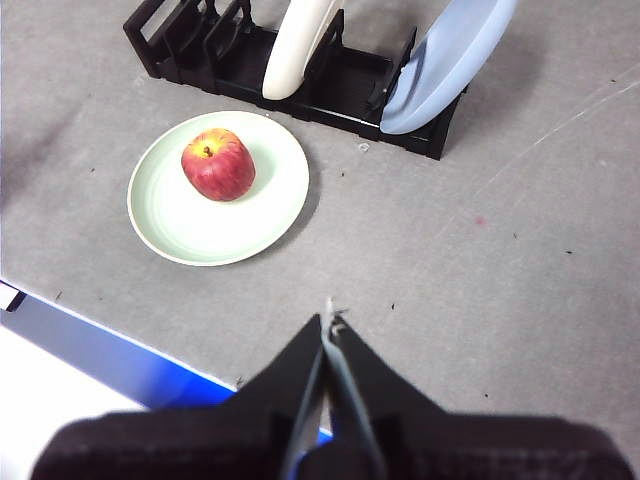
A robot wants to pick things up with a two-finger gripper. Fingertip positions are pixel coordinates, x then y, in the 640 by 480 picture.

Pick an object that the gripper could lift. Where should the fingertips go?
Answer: [[180, 186], [258, 151]]

